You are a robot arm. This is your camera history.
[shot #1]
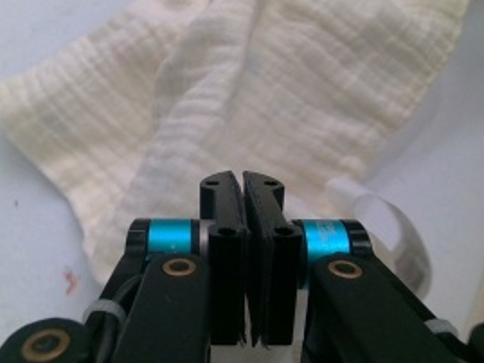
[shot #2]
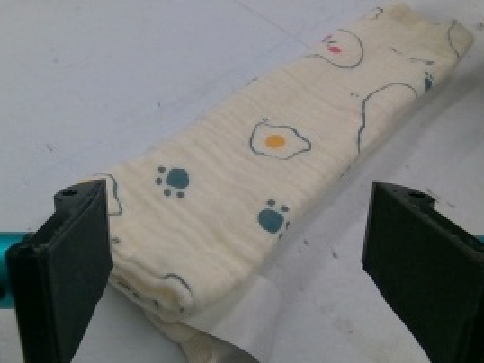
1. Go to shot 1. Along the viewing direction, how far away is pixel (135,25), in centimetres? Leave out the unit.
20.7
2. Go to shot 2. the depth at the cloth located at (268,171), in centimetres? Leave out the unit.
17.2
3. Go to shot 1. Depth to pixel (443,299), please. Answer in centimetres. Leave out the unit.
17.1
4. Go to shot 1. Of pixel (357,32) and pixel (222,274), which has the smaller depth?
pixel (222,274)
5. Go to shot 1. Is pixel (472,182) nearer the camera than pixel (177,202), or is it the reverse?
pixel (177,202)
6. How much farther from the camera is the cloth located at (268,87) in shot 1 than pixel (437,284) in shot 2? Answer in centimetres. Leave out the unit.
10.6
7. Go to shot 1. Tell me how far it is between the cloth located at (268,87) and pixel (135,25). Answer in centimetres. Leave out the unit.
8.3
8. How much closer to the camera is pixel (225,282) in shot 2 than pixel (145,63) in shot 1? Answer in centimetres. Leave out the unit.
7.4
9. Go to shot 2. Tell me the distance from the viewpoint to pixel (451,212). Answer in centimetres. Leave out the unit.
21.4
